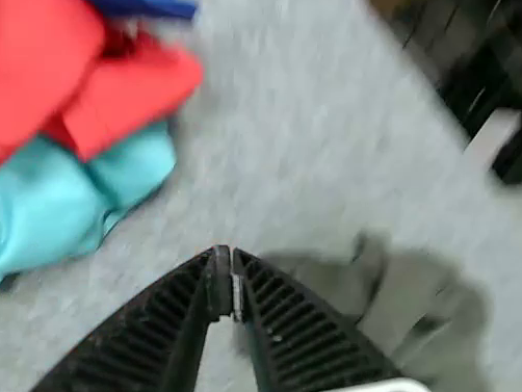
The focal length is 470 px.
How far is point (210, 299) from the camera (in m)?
0.12
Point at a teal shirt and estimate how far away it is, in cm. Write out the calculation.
Position in the image: (47, 208)
Opposite edges: (38, 139), (58, 261)
Size in the image = √((58 − 38)² + (261 − 139)²) = 124 px
True size ≈ 7.4 cm
Depth = focal length × true size / size in the image = 470 × 7.4 / 124 = 28.0 cm
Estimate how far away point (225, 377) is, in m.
0.33
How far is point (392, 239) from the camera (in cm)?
39.6
